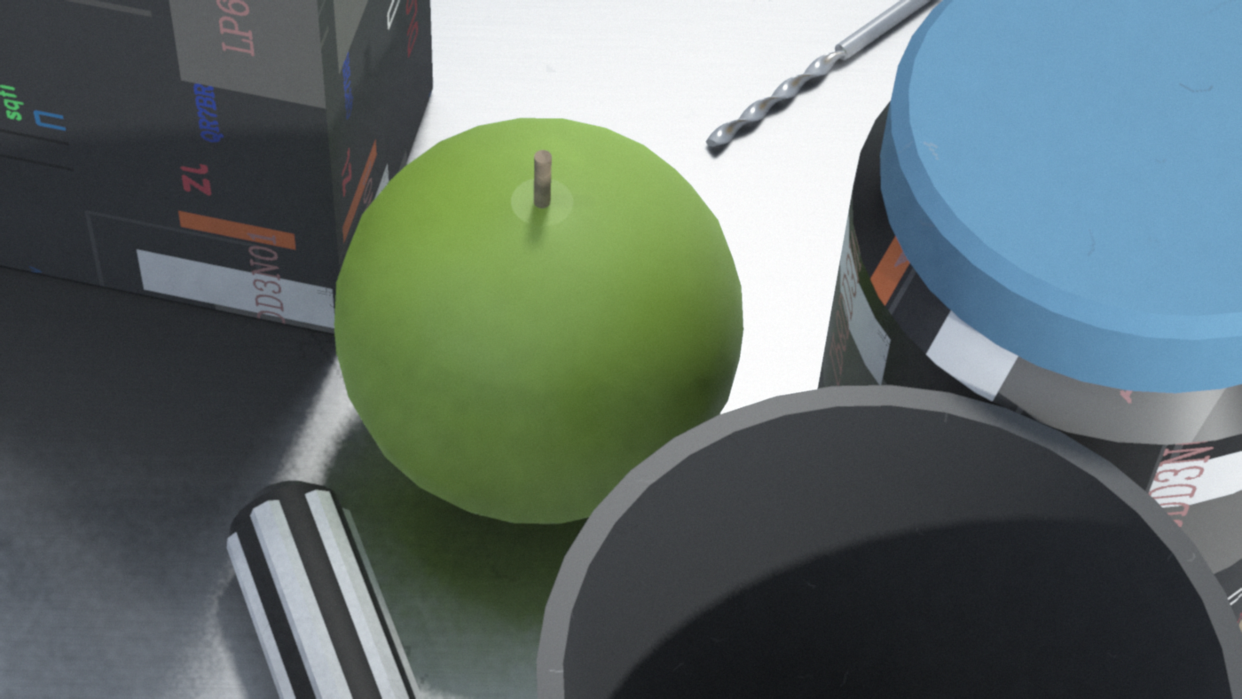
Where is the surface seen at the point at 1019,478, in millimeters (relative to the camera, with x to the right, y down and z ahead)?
(49, 16, 313)

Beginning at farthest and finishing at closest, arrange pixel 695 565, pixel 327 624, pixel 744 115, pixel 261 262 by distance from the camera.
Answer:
pixel 744 115, pixel 261 262, pixel 327 624, pixel 695 565

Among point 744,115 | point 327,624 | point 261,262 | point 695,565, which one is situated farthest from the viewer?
point 744,115

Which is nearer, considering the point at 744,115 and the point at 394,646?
the point at 394,646

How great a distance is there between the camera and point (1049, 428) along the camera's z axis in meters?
0.309

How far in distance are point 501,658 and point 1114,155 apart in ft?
0.434

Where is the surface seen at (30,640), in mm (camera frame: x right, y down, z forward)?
(-91, 45, 391)

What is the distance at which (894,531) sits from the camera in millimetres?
327

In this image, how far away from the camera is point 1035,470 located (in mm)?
311

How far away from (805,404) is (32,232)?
16.6 cm

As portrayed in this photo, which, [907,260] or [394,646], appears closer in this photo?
[907,260]

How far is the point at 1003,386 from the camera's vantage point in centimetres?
31.6

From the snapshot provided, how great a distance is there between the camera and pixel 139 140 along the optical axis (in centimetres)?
39.6

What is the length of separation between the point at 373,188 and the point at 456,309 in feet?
0.216

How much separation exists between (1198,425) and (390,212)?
0.127 m

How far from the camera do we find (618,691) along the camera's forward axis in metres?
0.320

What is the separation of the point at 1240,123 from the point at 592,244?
0.096 m

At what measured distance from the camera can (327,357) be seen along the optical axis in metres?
0.425

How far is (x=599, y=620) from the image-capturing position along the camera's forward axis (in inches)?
12.01

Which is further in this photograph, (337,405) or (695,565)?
(337,405)

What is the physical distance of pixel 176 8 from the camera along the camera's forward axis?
36.9 centimetres

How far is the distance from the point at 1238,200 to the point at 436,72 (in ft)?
0.622

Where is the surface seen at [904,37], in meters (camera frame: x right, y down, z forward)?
(0.052, -0.058, 0.472)
